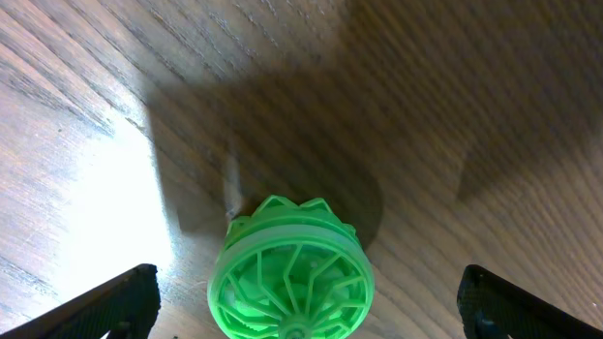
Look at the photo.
- Find the distance between the spot at column 370, row 146 and the camera. No need to be exact. Reply in plain English.
- The distance between the lens and the spot at column 370, row 146 is 11 centimeters.
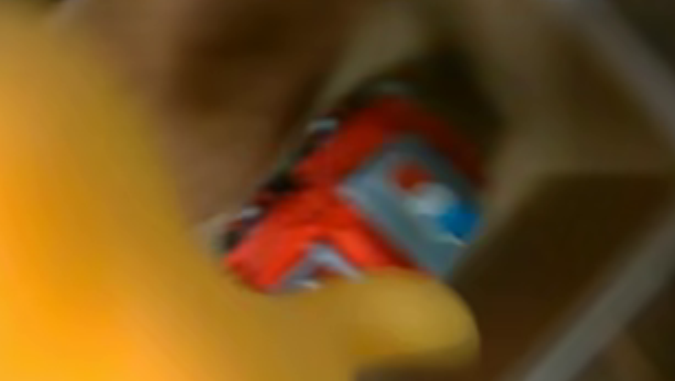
- Find the distance between the spot at column 647, row 364 and the camera. No need to be exact. Reply in plain English.
- The distance between the lens and the spot at column 647, row 364 is 31 centimeters.
